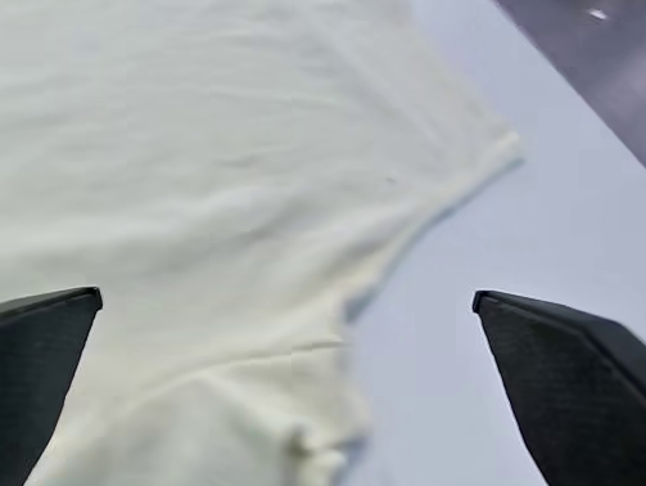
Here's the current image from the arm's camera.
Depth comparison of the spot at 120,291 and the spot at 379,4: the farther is the spot at 379,4.
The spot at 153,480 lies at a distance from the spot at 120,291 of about 5.9 centimeters.
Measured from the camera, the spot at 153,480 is 10.1 centimeters away.
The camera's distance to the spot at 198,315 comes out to 13.1 centimeters.
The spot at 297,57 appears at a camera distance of 23.2 centimeters.
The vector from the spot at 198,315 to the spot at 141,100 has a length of 9.9 centimeters.
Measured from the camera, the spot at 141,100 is 16.6 centimeters away.
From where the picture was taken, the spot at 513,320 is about 8.6 centimeters away.
